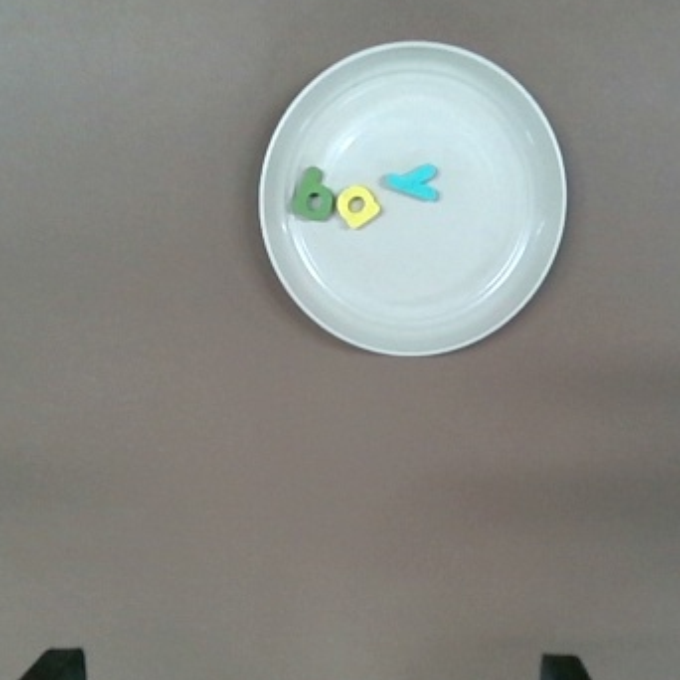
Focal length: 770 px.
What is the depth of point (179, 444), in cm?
56.9
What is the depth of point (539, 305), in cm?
53.7
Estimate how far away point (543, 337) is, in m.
0.54
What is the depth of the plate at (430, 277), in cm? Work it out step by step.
Actual size ≈ 19.9 cm
Edge pixels: (412, 42), (412, 354)
Size in pixels = 354 − 42 = 312 px
Distance = focal length × actual size ÷ size in pixels = 770 × 19.9 ÷ 312 = 49.1 cm
